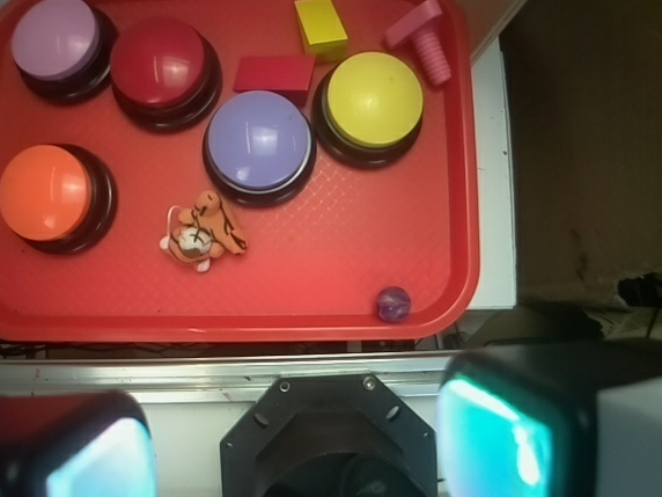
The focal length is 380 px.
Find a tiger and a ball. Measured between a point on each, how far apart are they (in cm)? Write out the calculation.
Tiger: pixel (203, 231), depth ≈ 26.5 cm
Ball: pixel (395, 301), depth ≈ 27.9 cm
Gap in the image plane ≈ 14.6 cm
Depth gap = 27.9 − 26.5 = 1.4 cm
Distance = √(gap in the image plane² + depth gap²) = √(14.6² + 1.4²) = 14.7 cm
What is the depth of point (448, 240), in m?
0.297
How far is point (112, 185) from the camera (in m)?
0.287
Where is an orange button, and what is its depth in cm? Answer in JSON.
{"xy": [49, 196], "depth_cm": 25.8}
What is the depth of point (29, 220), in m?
0.258
